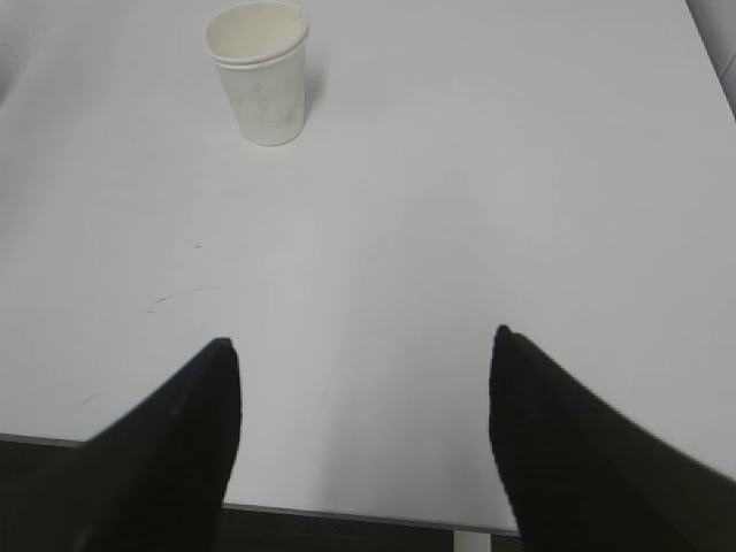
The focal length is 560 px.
- Depth reading at the point at 82,418? Measure in millimeters.
= 333
- Check if the point at 453,20 is closer to camera than the point at 637,342. Write 1 for yes and 0 for no.
= 0
- The point at 685,447 or the point at 452,17: which one is nearer the camera?
= point at 685,447
